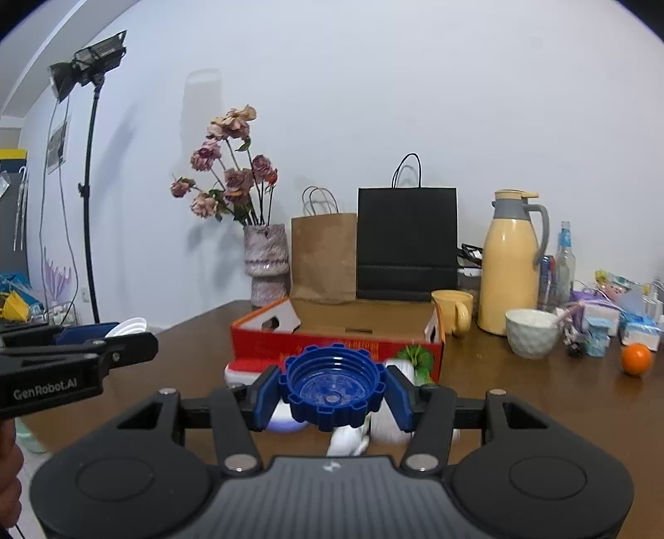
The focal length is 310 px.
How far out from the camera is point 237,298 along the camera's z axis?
41.07 inches

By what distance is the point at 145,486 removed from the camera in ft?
0.137

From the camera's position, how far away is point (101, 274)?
1260mm

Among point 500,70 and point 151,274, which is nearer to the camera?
point 500,70

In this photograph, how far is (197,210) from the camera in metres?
0.757

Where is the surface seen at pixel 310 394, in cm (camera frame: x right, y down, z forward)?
(-1.0, 4.2, 13.2)

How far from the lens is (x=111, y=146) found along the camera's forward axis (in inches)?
42.85

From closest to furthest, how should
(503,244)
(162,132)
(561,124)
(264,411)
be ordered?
(264,411), (503,244), (561,124), (162,132)

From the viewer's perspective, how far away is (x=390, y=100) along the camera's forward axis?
2.484 ft

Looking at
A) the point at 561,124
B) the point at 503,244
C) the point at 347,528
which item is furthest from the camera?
the point at 561,124

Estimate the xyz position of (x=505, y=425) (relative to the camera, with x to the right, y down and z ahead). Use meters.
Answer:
(0.045, 0.033, 0.067)

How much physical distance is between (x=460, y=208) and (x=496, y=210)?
0.636 ft

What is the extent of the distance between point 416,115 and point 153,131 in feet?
3.450

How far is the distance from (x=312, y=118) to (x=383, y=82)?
0.815 feet

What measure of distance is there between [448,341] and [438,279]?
7.92 inches

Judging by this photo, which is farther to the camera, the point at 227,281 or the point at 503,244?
the point at 227,281

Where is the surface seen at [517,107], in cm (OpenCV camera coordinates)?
(53.6, -56.1, 65.1)

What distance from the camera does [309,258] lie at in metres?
0.872

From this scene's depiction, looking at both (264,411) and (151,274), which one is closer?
(264,411)

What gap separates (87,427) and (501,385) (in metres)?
0.582

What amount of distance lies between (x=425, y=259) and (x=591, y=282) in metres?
0.558

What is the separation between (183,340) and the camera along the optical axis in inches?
24.24

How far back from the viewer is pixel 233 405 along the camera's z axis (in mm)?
83
